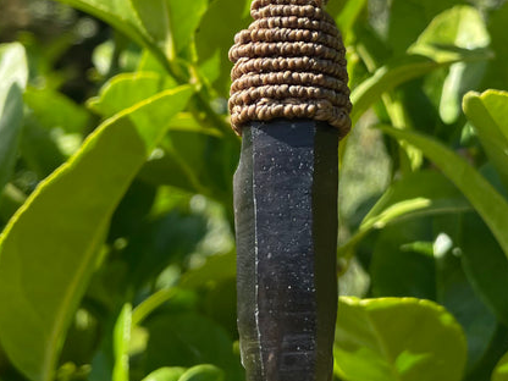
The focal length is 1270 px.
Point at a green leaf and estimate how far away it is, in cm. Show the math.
Location: (67, 236)
Opposite edges: (6, 353), (165, 92)
Span in the image = √((165 - 6)² + (353 - 92)²) = 306 px
Real span ≈ 5.8 cm
Depth = focal length × real span / span in the image = 1270 × 5.8 / 306 = 24.1 cm
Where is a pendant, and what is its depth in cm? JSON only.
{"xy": [288, 197], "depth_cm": 19.7}
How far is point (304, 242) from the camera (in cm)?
19.5
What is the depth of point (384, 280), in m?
0.281
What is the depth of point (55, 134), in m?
0.329
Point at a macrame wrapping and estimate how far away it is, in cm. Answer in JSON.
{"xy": [290, 54], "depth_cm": 20.4}
